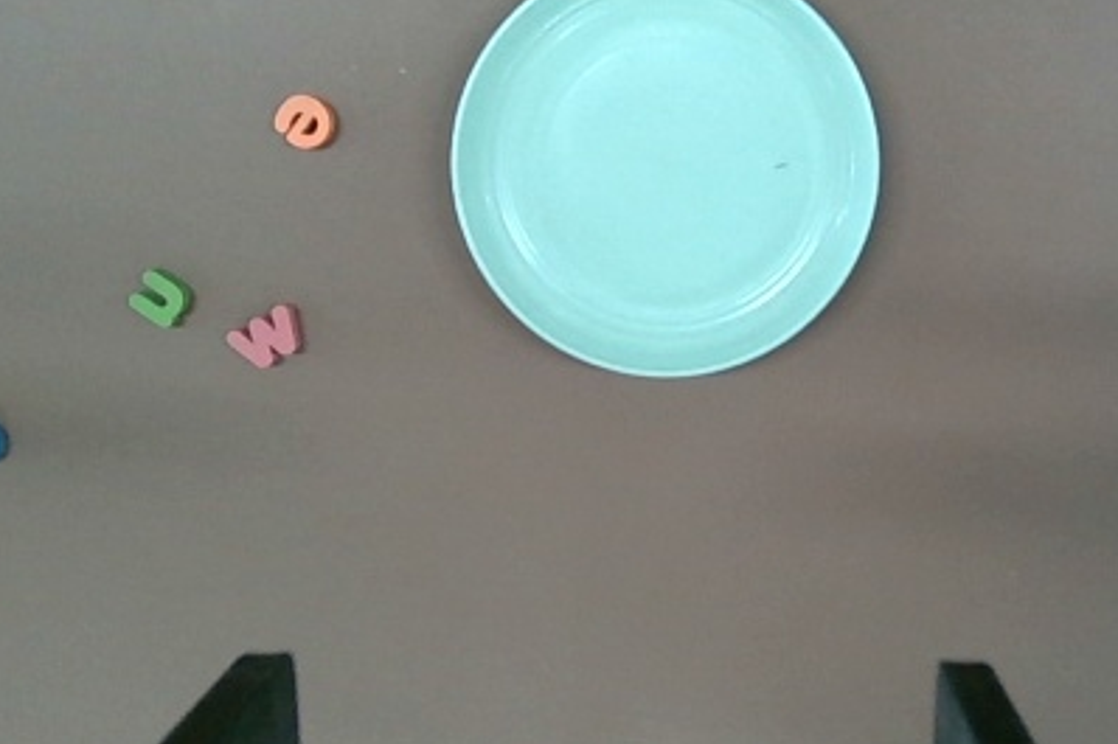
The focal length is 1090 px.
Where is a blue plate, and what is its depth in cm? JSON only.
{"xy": [664, 124], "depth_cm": 52.0}
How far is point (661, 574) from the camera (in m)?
0.577
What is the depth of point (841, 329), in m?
0.546
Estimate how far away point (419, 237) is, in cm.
53.9
